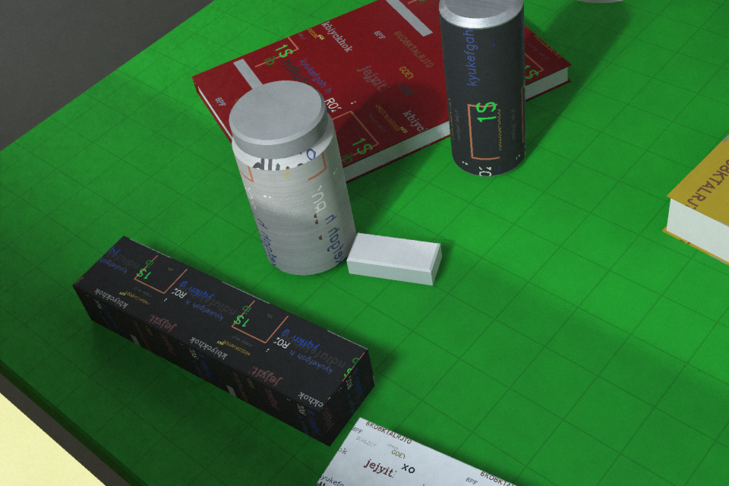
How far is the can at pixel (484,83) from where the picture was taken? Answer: about 62.3 cm
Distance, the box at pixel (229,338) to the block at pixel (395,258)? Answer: about 12.2 cm
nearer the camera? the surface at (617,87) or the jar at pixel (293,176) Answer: the jar at pixel (293,176)
